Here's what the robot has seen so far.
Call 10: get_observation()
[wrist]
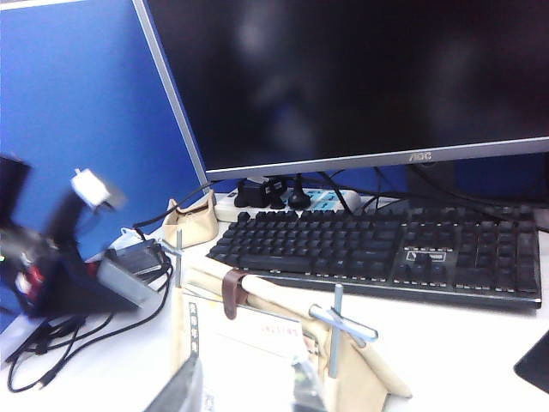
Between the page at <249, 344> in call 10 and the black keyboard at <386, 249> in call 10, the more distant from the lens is the black keyboard.
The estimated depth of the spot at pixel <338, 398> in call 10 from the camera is twenty-six centimetres.
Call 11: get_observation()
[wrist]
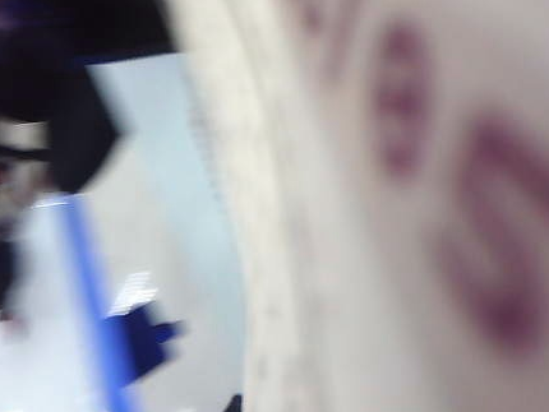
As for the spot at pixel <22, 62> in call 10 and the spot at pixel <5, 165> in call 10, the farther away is the spot at pixel <22, 62> in call 10.
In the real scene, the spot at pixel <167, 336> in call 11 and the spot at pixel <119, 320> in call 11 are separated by eight centimetres, point to point.
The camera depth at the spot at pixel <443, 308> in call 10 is forty-three centimetres.
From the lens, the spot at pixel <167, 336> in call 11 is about forty-eight centimetres away.
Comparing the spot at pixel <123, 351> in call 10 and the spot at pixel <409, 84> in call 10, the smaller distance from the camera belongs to the spot at pixel <409, 84> in call 10.
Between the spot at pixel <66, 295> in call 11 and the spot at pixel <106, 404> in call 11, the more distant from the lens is the spot at pixel <66, 295> in call 11.
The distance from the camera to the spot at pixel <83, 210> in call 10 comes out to thirty-eight centimetres.
